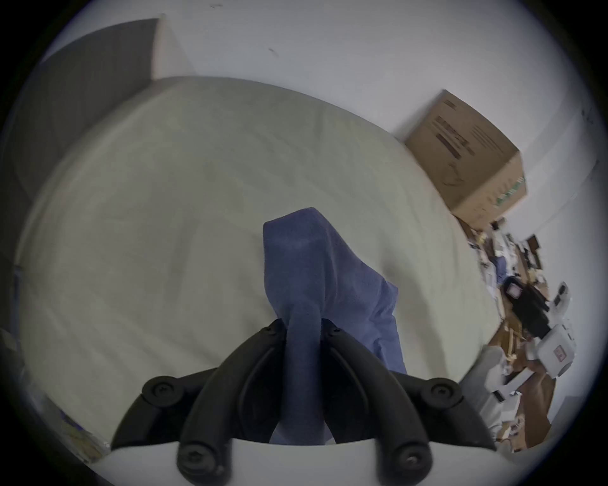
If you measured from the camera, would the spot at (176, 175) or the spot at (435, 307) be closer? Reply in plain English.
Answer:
Looking at the spot at (176, 175) and the spot at (435, 307), the camera sits closer to the spot at (176, 175).
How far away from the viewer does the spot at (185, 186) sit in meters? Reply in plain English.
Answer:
The distance between the lens and the spot at (185, 186) is 0.234 metres.
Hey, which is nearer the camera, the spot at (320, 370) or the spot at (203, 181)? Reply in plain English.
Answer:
Of the two, the spot at (320, 370) and the spot at (203, 181), the one nearest the camera is the spot at (320, 370).
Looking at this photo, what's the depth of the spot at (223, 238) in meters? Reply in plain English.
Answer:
Looking through the camera, the spot at (223, 238) is about 0.222 metres away.
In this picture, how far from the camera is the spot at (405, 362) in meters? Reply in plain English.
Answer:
The distance between the lens and the spot at (405, 362) is 0.229 metres.
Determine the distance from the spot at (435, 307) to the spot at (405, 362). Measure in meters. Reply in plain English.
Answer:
A straight line from the spot at (435, 307) to the spot at (405, 362) would be 0.159 metres long.
